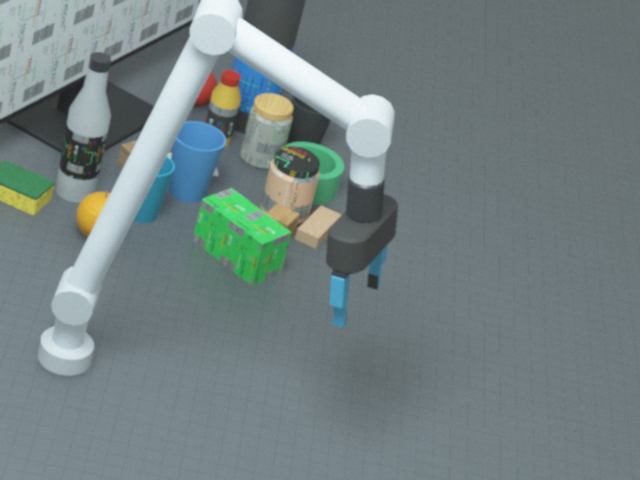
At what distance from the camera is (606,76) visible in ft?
11.763

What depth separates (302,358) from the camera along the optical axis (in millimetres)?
2683

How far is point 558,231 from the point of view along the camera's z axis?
310.5 cm

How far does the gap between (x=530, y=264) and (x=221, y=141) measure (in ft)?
1.689

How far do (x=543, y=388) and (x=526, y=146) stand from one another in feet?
2.182

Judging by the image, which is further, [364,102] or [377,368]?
[377,368]

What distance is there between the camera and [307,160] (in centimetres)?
291.5

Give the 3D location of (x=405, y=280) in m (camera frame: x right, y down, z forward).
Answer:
(0.127, 0.060, 2.895)

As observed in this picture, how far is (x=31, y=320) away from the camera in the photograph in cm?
261.6

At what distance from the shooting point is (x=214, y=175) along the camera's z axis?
3009mm

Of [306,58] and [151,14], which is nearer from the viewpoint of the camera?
[151,14]

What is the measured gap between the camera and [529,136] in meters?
3.336

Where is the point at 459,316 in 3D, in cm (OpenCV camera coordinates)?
(20.4, 11.2, 285.0)

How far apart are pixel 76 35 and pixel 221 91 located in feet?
0.827

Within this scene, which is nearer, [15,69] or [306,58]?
[15,69]

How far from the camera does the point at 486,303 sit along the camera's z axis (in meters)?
2.894

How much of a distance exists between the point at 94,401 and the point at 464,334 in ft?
1.935
